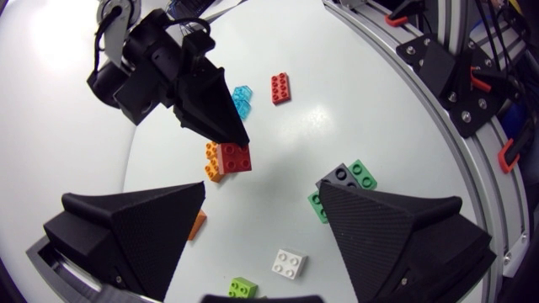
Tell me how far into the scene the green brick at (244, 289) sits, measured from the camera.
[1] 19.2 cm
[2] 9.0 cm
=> [1]
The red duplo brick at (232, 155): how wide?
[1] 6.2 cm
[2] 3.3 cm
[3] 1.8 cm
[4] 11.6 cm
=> [2]
